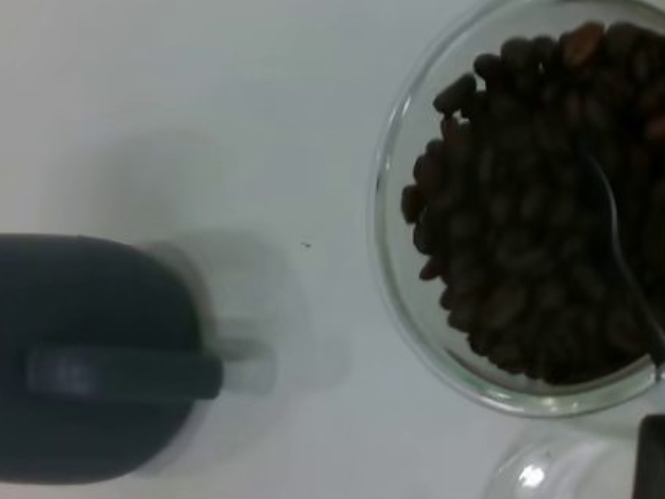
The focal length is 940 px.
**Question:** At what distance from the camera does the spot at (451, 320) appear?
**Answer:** 0.203 m

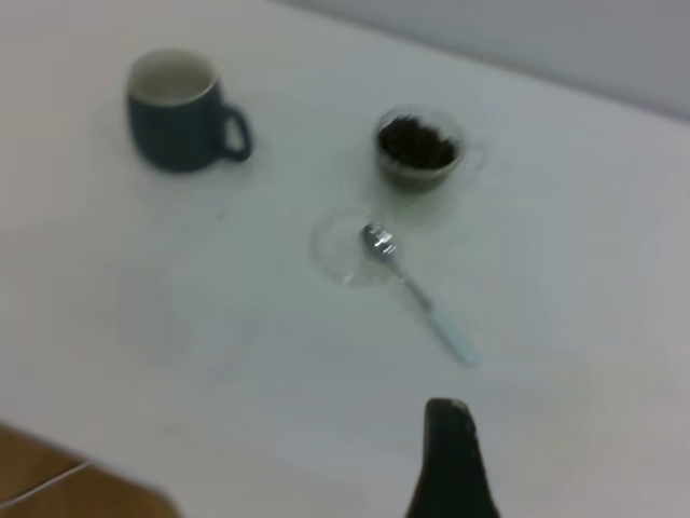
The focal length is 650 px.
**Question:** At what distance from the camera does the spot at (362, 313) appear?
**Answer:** 0.567 m

